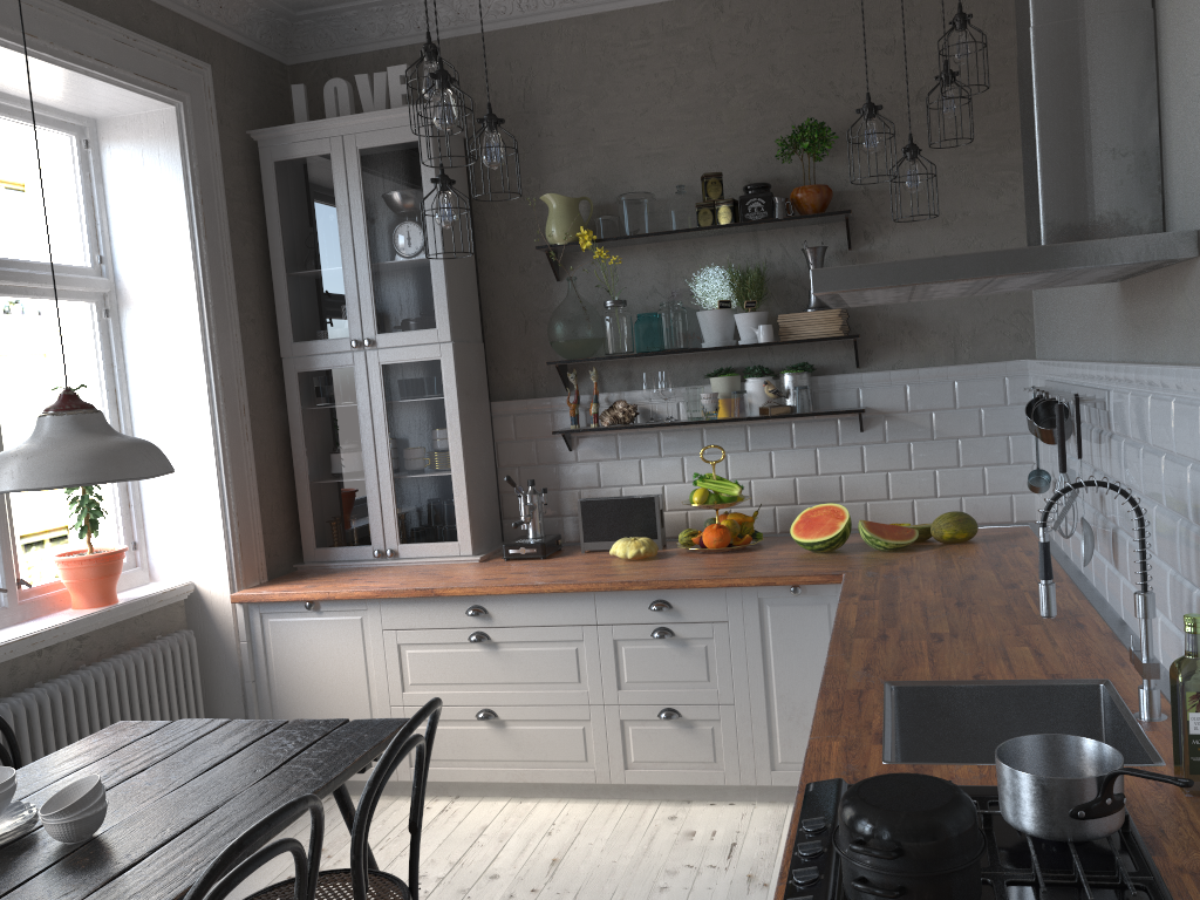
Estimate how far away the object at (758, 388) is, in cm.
438.0
